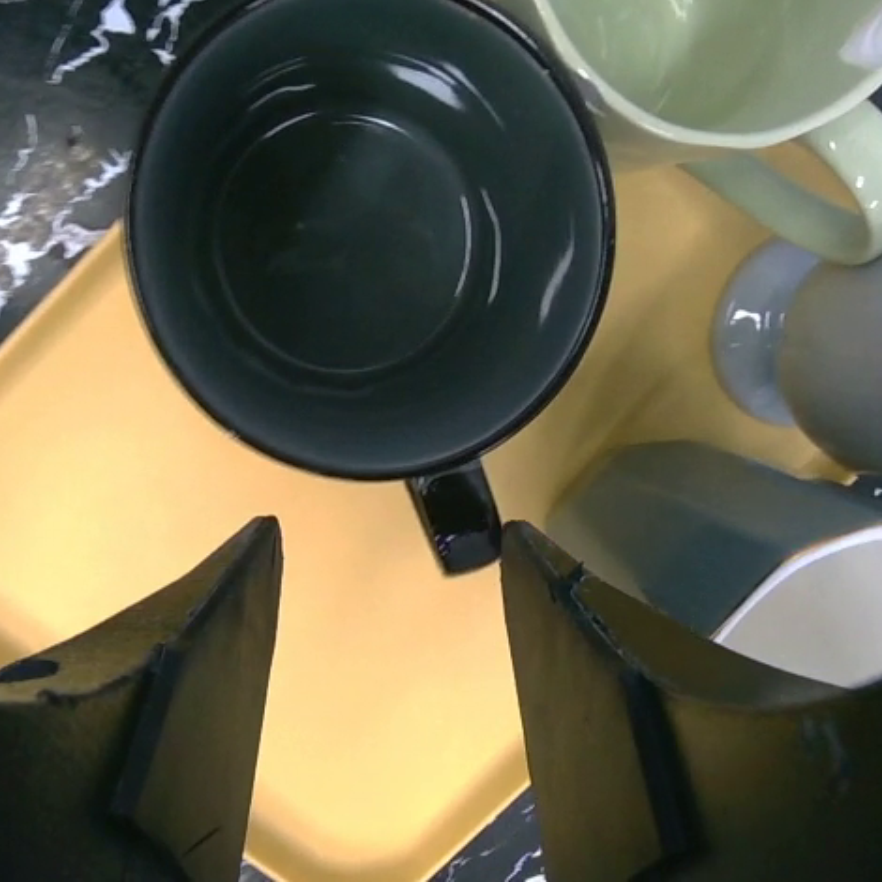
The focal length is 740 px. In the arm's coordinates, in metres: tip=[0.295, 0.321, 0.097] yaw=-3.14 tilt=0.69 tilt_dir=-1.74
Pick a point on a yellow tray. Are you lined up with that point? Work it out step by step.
Yellow tray: pixel (66, 486)
Spot straight below the gripper: (355, 450)
Gap right in the picture ≈ -0.088 m
Gap up in the picture ≈ -0.008 m
Picture right, in the arm's axes = (cos(yaw), sin(yaw)) = (cos(-3.14), sin(-3.14)) = (-1.000, -0.002)
Picture up, in the arm's axes = (-sin(yaw), cos(yaw)) = (0.002, -1.000)
Move = gap right · picture right + gap up · picture up = -0.088 · (-1.000, -0.002) + (-0.008) · (0.002, -1.000) = (0.088, 0.008) m
Target = tip + move = (0.295, 0.321) + (0.088, 0.008) = (0.383, 0.329) m
Distance to move = √(0.088² + 0.008²) = 0.088 m
Lined up (within 0.02 m)? 0.088 ≥ 0.02, so no
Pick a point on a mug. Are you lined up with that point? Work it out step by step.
Mug: pixel (684, 70)
Spot straight below the gripper: (355, 450)
Gap right in the picture ≈ 0.093 m
Gap up in the picture ≈ 0.109 m
Picture right, in the arm's axes = (cos(yaw), sin(yaw)) = (cos(-3.14), sin(-3.14)) = (-1.000, -0.002)
Picture up, in the arm's axes = (-sin(yaw), cos(yaw)) = (0.002, -1.000)
Move = gap right · picture right + gap up · picture up = 0.093 · (-1.000, -0.002) + 0.109 · (0.002, -1.000) = (-0.093, -0.109) m
Target = tip + move = (0.295, 0.321) + (-0.093, -0.109) = (0.202, 0.212) m
Distance to move = √((-0.093)² + (-0.109)²) = 0.143 m
Lined up (within 0.02 m)? 0.143 ≥ 0.02, so no
